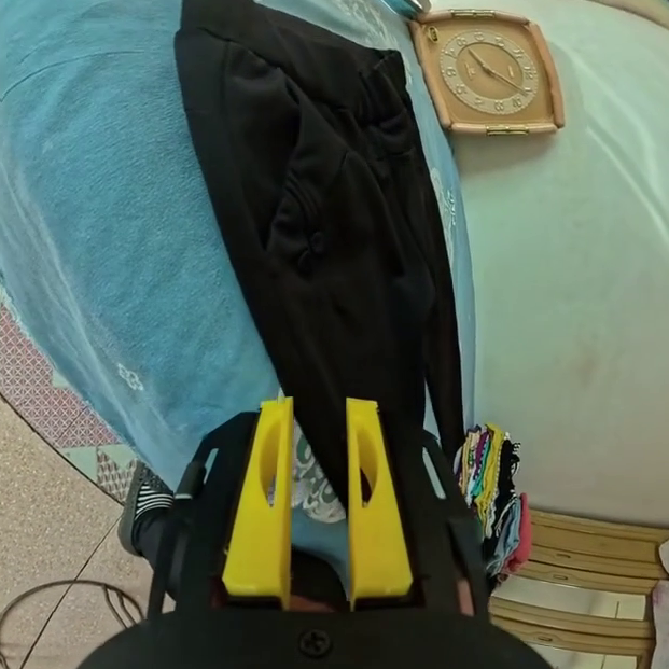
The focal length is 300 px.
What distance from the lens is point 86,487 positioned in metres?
0.783

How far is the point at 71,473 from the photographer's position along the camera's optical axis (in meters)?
0.748

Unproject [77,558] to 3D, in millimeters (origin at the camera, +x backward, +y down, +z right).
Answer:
(-669, 789, -1017)

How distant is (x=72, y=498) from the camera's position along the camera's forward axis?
0.729 metres

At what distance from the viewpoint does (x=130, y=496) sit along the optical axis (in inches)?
35.27

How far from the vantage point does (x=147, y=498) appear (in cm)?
86.1

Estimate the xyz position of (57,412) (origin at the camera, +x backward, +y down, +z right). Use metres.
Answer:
(-0.743, 0.196, -0.945)

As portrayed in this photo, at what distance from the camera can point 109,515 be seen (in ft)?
2.721

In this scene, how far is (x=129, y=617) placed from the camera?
2.408 ft

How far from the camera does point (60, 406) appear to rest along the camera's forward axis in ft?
2.475

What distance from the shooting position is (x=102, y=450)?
858 mm

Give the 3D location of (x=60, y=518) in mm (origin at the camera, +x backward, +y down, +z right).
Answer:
(-670, 594, -1015)

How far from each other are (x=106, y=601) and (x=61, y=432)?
2.584ft
